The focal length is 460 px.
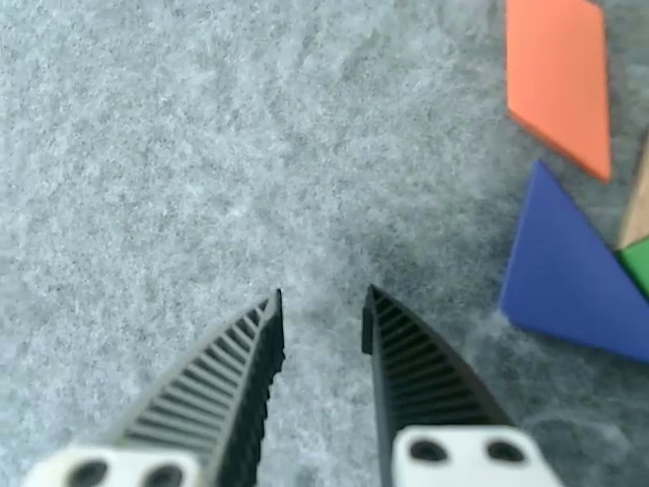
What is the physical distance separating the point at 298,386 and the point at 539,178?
0.097 m

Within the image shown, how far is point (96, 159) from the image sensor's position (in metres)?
0.199

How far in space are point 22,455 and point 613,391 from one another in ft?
0.734

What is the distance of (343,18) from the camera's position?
164mm

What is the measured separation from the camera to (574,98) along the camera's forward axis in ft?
0.416

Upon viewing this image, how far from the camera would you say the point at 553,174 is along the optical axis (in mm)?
131

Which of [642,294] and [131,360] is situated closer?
[642,294]

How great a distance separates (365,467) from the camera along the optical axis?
0.141 meters

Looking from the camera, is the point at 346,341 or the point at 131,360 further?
the point at 131,360

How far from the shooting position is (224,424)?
83mm

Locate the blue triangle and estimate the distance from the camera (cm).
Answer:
(568,275), 12.1 cm

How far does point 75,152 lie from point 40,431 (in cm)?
12.1

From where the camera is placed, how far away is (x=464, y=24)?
147 mm

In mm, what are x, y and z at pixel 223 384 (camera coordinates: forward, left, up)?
(94, 21, -28)

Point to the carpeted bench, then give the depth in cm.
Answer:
(203, 153), 17.8 cm

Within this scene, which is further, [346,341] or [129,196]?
[129,196]

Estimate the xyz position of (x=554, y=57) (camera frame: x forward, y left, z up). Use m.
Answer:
(0.130, -0.065, 0.054)

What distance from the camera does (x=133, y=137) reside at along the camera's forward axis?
0.193 metres

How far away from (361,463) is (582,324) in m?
0.076
